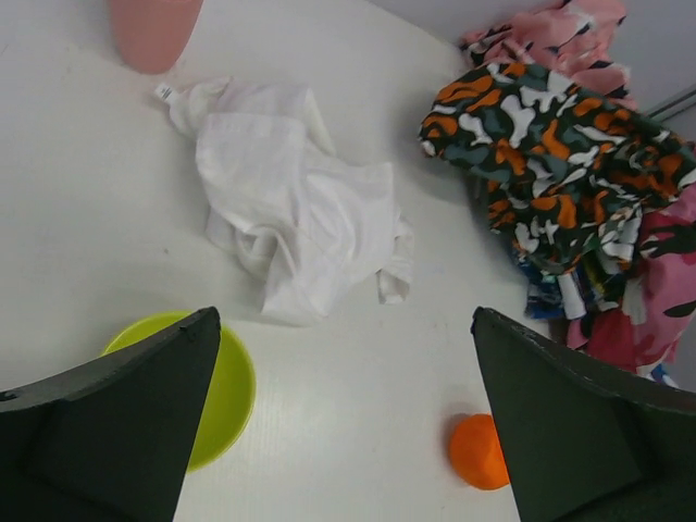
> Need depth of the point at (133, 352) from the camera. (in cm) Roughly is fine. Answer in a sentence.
The depth is 10 cm.
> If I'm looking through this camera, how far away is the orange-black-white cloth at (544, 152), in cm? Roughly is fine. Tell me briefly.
46 cm.
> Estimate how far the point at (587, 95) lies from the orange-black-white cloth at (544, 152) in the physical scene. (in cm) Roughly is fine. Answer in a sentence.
It's about 9 cm.
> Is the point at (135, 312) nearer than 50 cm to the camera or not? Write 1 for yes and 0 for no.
1
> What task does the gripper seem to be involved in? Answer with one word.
Tidying
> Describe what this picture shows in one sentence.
Two dark gripper fingers reach over a white surface holding a crumpled white cloth, a yellow-green round item, a small orange object, part of a pink container and a pile of colorful patterned fabrics.
